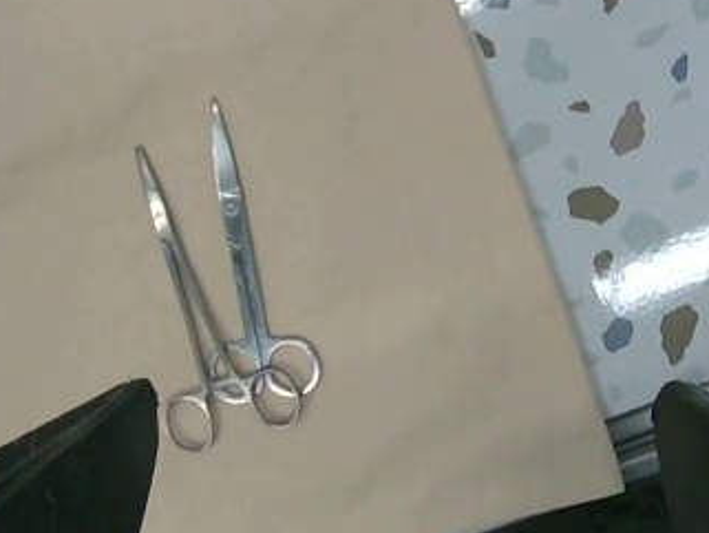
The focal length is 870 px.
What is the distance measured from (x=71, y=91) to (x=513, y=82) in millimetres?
194

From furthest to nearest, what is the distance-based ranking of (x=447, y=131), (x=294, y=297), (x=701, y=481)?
1. (x=294, y=297)
2. (x=447, y=131)
3. (x=701, y=481)

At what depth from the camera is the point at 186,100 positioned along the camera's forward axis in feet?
1.267

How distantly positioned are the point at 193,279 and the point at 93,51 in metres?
0.108

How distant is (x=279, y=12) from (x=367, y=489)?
0.705ft

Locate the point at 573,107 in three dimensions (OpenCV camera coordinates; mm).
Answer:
(91, -66, 358)

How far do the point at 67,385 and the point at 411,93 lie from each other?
0.697 ft

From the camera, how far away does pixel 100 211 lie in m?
0.402

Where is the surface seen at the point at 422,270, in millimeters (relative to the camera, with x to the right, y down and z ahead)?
(30, 2, 379)

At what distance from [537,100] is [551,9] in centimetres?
3.7

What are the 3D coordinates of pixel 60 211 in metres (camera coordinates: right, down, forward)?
(-0.133, -0.025, 0.406)

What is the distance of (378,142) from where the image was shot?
1.225 feet

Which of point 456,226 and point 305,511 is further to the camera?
point 305,511

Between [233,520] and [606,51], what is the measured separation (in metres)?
0.271

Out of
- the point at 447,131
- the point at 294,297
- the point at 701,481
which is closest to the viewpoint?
the point at 701,481

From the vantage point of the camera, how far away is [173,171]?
15.45 inches

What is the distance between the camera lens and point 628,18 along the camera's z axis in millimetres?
349

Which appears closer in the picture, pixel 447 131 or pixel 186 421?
pixel 447 131

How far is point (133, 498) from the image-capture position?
13.8 cm

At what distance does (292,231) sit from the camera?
0.387 meters

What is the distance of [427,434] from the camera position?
390 millimetres

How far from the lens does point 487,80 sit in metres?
0.363
